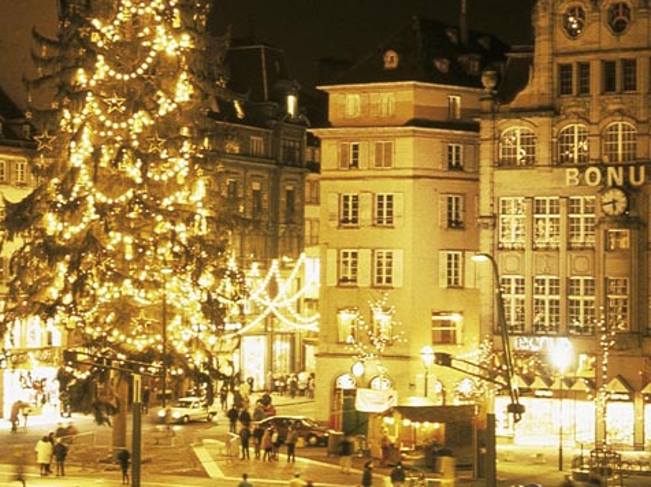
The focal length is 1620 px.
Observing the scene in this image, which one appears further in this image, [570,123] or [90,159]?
[570,123]

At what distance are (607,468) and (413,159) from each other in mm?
26944

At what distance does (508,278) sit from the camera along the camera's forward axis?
7486 cm

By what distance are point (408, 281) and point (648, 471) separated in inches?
861

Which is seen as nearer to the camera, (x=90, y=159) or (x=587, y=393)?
(x=90, y=159)

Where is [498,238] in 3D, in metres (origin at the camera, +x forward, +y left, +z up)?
(75.65, -8.03, 0.22)

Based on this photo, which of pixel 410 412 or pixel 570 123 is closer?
pixel 410 412

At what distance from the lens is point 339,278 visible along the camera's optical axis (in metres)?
79.7

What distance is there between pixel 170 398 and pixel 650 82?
26.3 meters

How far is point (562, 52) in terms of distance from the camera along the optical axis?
2930 inches

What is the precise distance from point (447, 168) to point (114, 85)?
2386 cm

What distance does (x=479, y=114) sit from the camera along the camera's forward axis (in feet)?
256

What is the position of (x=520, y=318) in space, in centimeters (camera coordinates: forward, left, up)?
(7414, -886, -339)

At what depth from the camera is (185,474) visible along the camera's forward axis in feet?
194

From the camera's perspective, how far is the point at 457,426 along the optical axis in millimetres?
63024

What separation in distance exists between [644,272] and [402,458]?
17.1 metres

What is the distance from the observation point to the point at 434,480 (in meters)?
52.9

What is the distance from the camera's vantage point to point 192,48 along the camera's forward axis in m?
60.8

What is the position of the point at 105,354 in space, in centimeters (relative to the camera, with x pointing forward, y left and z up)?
(5823, 790, -401)

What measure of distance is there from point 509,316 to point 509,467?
12033 millimetres

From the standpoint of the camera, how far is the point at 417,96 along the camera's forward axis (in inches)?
3107
